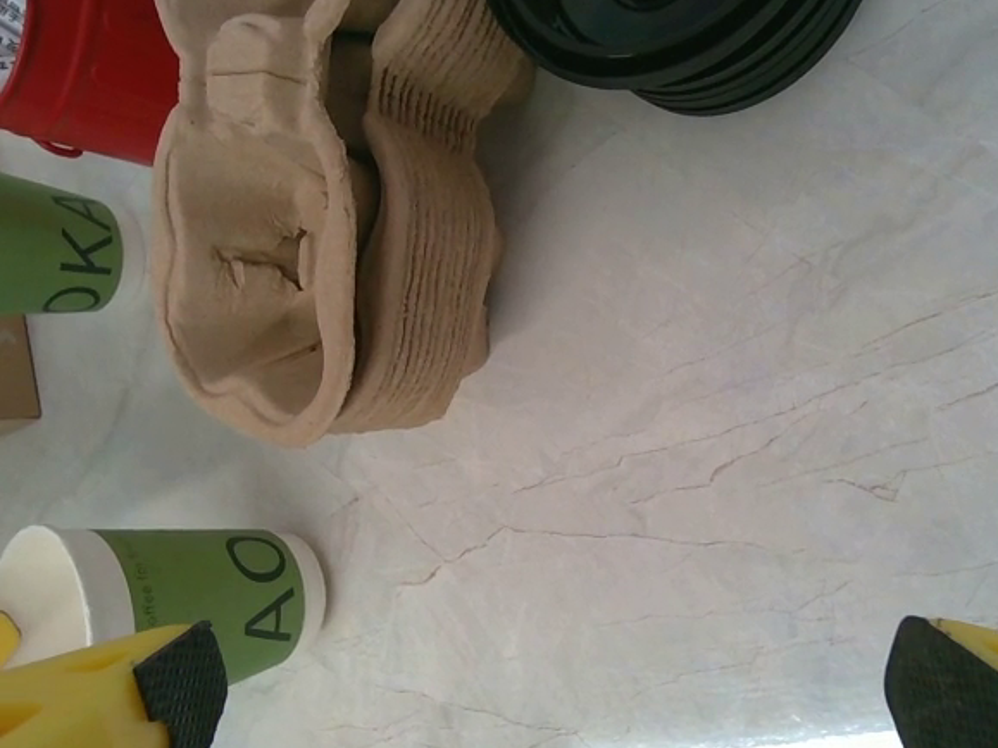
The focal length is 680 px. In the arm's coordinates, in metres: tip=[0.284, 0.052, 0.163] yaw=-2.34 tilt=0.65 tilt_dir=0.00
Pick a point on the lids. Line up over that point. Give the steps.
Lids: at (690, 38)
Going straight down, the gripper lands at: (768, 500)
Gap right in the image: about -0.002 m
Gap up in the image: about 0.122 m
Image right, in the arm's axes = (cos(yaw), sin(yaw)) = (cos(-2.34), sin(-2.34)) = (-0.696, -0.718)
Image up, in the arm's axes = (-sin(yaw), cos(yaw)) = (0.718, -0.696)
Move = gap right * image right + gap up * image up = -0.002 * (-0.696, -0.718) + 0.122 * (0.718, -0.696) = (0.089, -0.083) m
Goal = tip + move = (0.284, 0.052) + (0.089, -0.083) = (0.373, -0.031) m
Distance to move = sqrt(0.089^2 + (-0.083)^2) = 0.122 m
Lined up to begin with (within 0.02 m)? 0.122 >= 0.02, so no
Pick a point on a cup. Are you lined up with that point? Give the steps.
Cup: at (190, 581)
Going straight down, the gripper lands at: (768, 500)
Gap right in the image: about -0.206 m
Gap up in the image: about -0.036 m
Image right, in the arm's axes = (cos(yaw), sin(yaw)) = (cos(-2.34), sin(-2.34)) = (-0.696, -0.718)
Image up, in the arm's axes = (-sin(yaw), cos(yaw)) = (0.718, -0.696)
Move = gap right * image right + gap up * image up = -0.206 * (-0.696, -0.718) + (-0.036) * (0.718, -0.696) = (0.118, 0.173) m
Goal = tip + move = (0.284, 0.052) + (0.118, 0.173) = (0.402, 0.225) m
Distance to move = sqrt(0.118^2 + 0.173^2) = 0.209 m
Lined up (within 0.02 m)? 0.209 >= 0.02, so no
